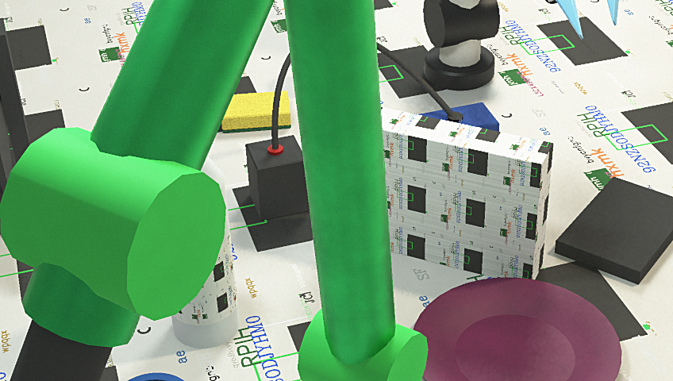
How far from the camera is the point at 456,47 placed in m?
1.988

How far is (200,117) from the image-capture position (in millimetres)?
732

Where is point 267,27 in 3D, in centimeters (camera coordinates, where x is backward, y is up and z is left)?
(-222.8, 31.4, 13.2)

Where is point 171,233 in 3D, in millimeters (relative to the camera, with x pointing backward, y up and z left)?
(-698, -26, 100)

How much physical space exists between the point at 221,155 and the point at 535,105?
54.0cm

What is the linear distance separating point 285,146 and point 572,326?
49.9 centimetres

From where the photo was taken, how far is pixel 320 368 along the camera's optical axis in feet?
3.938

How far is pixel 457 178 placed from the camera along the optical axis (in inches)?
60.25

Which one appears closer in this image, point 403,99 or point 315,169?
point 315,169

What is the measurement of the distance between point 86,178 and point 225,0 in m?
0.149

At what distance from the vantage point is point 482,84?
6.606 ft

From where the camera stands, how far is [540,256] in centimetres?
158.9

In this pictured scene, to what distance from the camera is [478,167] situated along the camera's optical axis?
4.941ft

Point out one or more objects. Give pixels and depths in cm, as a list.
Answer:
- sponge (255,113): 191.2 cm

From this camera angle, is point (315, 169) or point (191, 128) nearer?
point (191, 128)

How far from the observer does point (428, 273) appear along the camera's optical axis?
161.1cm

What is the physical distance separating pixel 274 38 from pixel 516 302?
86.0 centimetres

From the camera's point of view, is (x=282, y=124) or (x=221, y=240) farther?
(x=282, y=124)
